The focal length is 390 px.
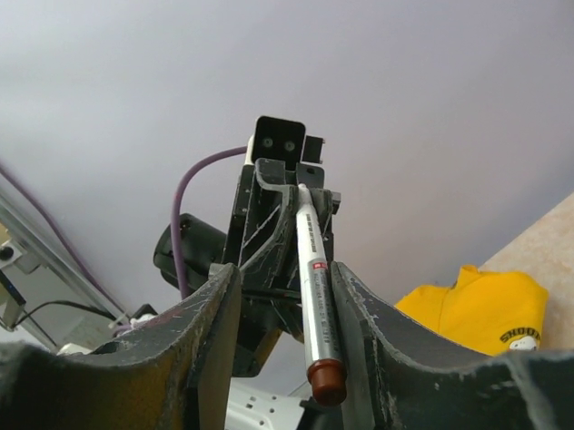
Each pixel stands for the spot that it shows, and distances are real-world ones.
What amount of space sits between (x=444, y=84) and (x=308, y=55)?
247 millimetres

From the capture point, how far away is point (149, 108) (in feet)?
2.245

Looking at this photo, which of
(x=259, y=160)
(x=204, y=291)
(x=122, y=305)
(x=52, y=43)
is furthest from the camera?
(x=122, y=305)

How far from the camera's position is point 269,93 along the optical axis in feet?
2.245

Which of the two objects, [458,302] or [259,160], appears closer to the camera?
[259,160]

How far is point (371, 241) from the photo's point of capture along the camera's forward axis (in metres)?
0.749

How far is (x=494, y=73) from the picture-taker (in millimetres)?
686

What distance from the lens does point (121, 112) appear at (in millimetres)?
684

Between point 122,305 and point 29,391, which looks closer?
point 29,391

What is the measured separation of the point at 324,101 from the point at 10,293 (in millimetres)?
568

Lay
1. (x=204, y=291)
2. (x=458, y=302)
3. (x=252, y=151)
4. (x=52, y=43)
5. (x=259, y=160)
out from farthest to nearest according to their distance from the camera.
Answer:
(x=52, y=43), (x=458, y=302), (x=252, y=151), (x=259, y=160), (x=204, y=291)

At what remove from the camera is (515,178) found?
2.395ft

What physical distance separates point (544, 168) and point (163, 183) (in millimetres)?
713

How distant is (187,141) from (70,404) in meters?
0.693

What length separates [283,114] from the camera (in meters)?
0.693

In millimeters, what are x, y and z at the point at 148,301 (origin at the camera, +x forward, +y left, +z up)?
(763, 268, -168)

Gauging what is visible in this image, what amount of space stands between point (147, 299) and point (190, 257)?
0.480 meters

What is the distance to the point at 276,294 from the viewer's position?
247 millimetres

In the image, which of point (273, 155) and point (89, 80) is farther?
point (89, 80)

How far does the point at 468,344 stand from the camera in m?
0.509

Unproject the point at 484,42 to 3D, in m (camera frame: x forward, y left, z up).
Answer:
(0.674, -0.346, 0.303)

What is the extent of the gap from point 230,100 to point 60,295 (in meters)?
0.475

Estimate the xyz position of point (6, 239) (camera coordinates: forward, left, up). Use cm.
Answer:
(70.5, 50.0, -4.3)
